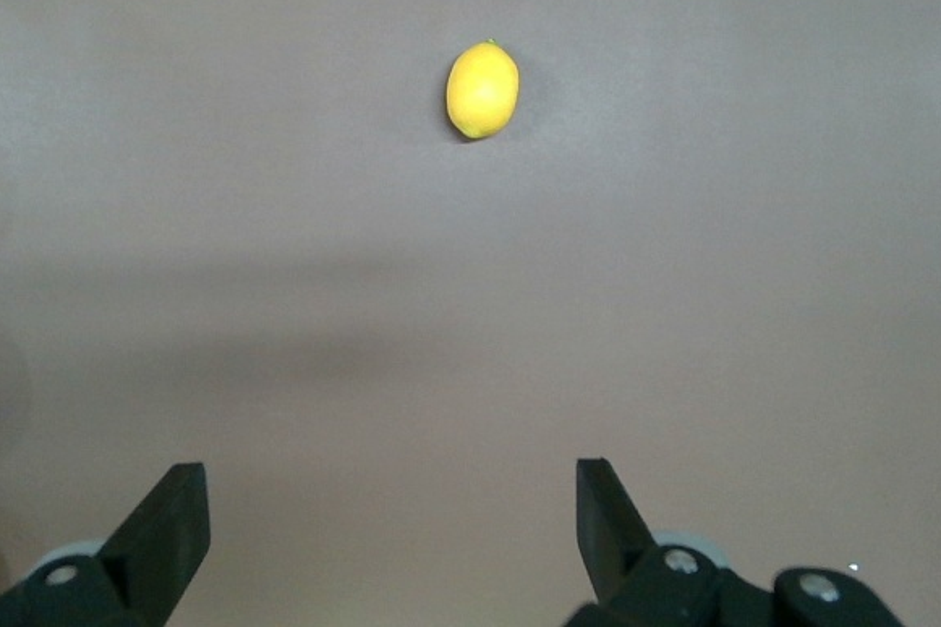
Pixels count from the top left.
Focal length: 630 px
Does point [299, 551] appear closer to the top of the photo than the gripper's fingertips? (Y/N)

N.

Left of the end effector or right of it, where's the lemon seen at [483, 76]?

right

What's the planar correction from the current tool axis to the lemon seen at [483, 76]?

Right: 5.7 centimeters / up: 15.6 centimeters.

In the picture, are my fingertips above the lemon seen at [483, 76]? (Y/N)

N.

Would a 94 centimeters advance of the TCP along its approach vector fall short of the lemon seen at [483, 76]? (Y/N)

N.

